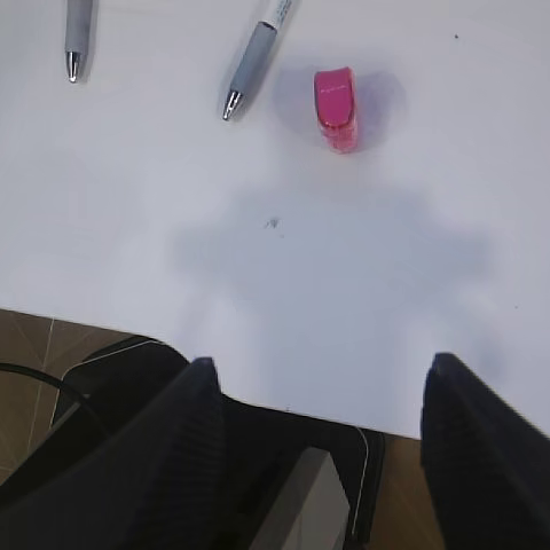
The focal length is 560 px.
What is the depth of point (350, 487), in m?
0.927
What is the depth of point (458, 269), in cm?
29.0
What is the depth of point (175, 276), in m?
0.311
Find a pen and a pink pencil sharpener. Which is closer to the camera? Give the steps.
Pen: pixel (258, 50), depth: about 30.5 cm
Pink pencil sharpener: pixel (335, 96), depth: about 27.2 cm
Depths: 27.2 < 30.5
Answer: pink pencil sharpener
